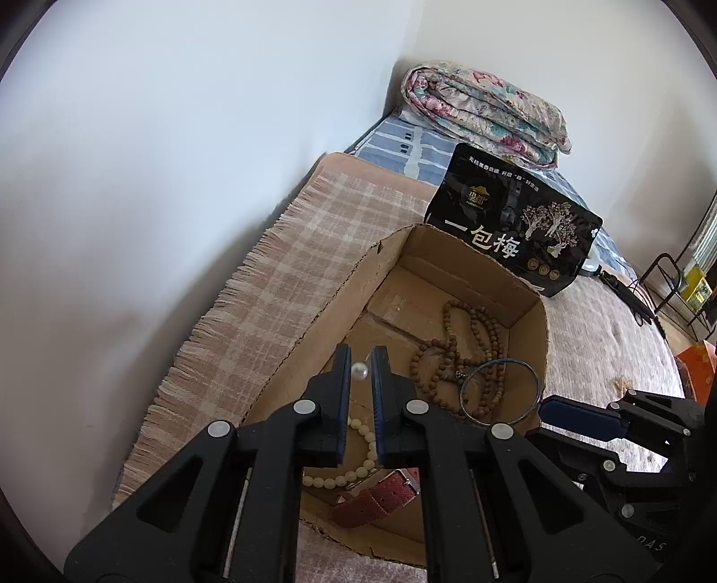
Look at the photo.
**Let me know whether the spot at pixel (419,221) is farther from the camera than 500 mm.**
No

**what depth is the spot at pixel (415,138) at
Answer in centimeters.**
Estimated at 80.1 cm.

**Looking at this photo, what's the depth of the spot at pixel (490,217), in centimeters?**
Around 30.6 cm.

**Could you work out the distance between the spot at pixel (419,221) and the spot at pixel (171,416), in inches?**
15.1 in or so.

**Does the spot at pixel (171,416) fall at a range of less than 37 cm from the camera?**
Yes

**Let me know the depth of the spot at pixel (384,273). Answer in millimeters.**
Looks like 280 mm.

